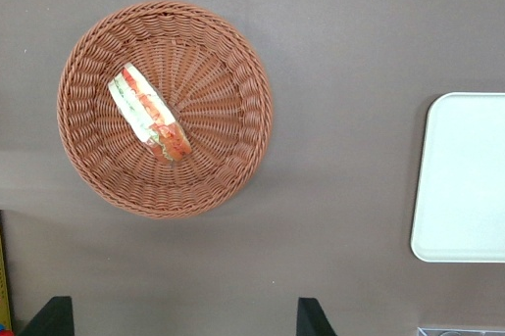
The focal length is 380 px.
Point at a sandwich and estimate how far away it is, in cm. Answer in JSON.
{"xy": [149, 113], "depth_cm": 46.4}
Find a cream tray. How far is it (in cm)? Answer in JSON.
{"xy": [479, 176], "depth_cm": 57.9}
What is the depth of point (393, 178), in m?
0.59
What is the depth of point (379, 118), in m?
0.56
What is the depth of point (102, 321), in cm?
66.3
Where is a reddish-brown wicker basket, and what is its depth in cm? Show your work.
Location: (225, 137)
Edges: (164, 1), (164, 217)
Apparent size = 217 - 1 = 216 px
Actual size ≈ 29.2 cm
Distance from the camera = focal length · actual size / apparent size = 380 · 29.2 / 216 = 51.4 cm
